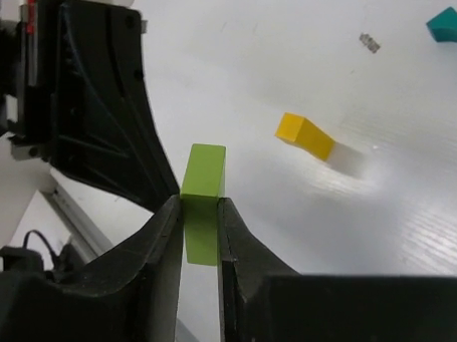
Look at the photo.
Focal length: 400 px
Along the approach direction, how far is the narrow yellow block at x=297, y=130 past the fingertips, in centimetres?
Approx. 16.8 centimetres

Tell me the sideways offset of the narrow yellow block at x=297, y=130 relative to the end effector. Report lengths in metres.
0.079 metres to the right

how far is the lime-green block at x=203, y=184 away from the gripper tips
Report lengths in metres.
Approx. 0.013 metres

